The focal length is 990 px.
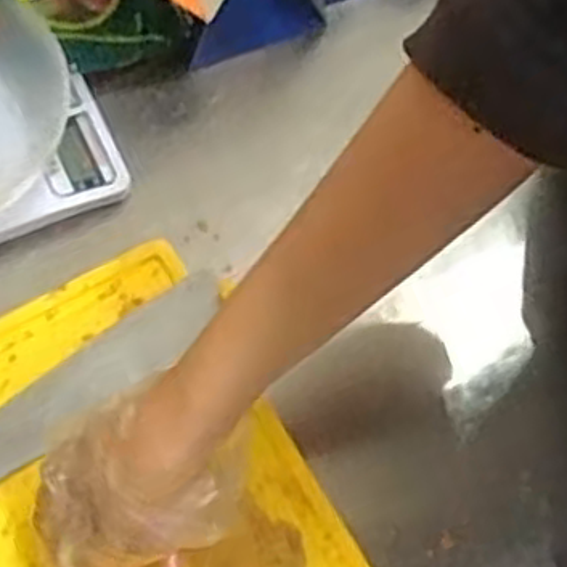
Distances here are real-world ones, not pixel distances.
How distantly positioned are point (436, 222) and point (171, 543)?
190mm

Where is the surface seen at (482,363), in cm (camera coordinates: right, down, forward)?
(17.4, 7.1, 87.8)

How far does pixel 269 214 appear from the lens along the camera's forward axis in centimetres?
68.1

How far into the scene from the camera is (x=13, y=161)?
63.5cm

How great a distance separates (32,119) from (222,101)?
136 mm

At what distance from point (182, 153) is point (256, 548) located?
283 millimetres

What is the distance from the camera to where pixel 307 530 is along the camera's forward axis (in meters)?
0.582

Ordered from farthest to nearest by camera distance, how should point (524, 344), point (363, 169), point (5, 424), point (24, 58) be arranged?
point (524, 344), point (24, 58), point (5, 424), point (363, 169)

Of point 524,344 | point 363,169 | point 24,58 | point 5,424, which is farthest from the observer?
point 524,344

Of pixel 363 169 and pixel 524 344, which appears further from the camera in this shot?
pixel 524 344

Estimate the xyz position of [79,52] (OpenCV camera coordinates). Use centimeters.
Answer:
(-13.8, -15.6, 67.7)

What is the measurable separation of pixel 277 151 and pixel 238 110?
0.045 m

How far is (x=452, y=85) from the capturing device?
0.436 metres

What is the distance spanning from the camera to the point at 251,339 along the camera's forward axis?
45.3 centimetres

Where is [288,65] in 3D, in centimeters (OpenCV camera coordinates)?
(0.3, -15.7, 72.9)

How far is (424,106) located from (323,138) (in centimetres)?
26.1

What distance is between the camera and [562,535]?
0.607 meters

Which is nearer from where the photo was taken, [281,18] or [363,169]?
[363,169]

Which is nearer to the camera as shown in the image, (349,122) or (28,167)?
(28,167)

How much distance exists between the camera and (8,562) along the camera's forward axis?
1.832 ft

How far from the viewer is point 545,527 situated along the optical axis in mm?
609

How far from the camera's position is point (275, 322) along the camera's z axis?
45.3 centimetres

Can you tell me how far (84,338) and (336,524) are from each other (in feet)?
0.631
